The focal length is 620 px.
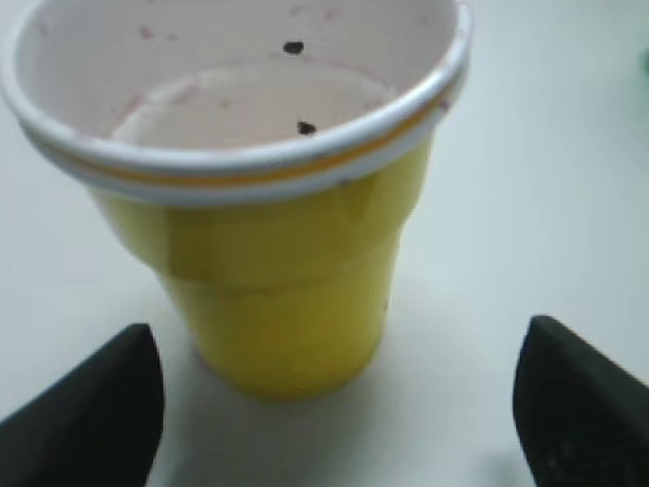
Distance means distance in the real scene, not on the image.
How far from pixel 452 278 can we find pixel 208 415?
69mm

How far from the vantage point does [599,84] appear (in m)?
0.208

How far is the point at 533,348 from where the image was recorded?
0.364ft

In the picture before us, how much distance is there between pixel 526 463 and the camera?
126 mm

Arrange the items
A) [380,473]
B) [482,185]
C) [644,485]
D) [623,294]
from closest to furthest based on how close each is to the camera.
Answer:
[644,485]
[380,473]
[623,294]
[482,185]

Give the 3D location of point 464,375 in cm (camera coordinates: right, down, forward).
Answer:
(3.2, 3.0, 14.1)

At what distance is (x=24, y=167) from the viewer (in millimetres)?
211

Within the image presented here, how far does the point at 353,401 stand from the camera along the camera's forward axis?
0.460 ft

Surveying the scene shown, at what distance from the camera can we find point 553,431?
104 mm

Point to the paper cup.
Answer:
(273, 228)

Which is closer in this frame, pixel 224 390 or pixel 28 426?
pixel 28 426

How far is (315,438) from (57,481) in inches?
2.57

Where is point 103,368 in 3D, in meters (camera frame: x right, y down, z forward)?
(-0.035, 0.020, 0.099)

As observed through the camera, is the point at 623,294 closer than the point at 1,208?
Yes

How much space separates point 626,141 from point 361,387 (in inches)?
4.54

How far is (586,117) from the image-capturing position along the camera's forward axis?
19.7 cm

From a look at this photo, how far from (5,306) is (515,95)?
0.168m

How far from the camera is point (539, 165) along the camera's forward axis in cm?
18.5
